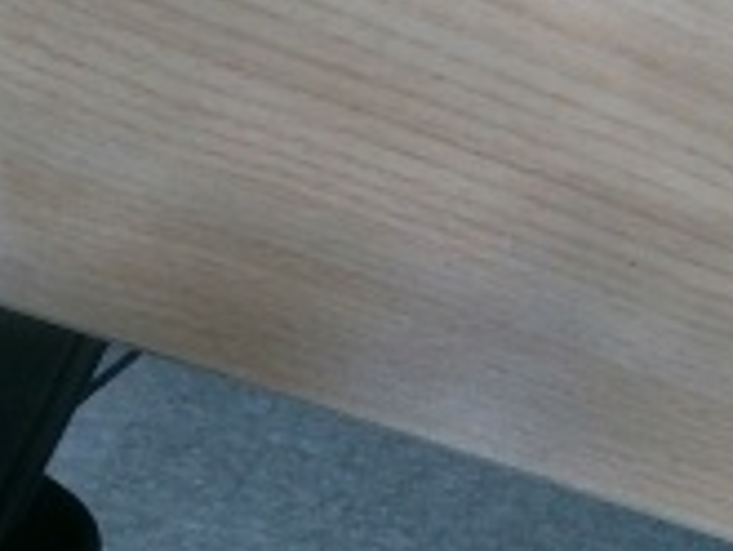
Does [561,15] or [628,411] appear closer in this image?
[561,15]

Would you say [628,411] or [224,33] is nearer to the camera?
[224,33]

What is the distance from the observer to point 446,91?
11.4 centimetres

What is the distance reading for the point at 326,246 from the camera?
0.394 ft

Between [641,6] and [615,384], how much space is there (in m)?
0.050

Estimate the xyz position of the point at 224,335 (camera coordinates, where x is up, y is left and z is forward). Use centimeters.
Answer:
(-0.8, 1.8, 12.4)

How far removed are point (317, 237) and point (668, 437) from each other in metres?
0.057

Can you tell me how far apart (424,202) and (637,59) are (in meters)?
0.030

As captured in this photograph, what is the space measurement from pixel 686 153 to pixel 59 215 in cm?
7.6

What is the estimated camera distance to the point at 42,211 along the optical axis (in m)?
0.114

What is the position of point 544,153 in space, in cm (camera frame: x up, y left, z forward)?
(1.5, -2.1, 11.8)

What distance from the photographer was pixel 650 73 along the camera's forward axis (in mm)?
115

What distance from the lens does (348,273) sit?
4.80 inches

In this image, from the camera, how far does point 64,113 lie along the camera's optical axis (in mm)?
110

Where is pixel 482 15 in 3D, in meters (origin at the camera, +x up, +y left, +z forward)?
(0.030, -0.013, 0.111)

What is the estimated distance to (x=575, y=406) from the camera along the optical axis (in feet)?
0.439

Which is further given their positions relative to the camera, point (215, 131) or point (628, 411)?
point (628, 411)

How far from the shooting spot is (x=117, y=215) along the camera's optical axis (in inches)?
4.56

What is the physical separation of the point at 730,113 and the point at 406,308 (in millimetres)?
46

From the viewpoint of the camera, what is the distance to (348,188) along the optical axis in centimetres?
11.7
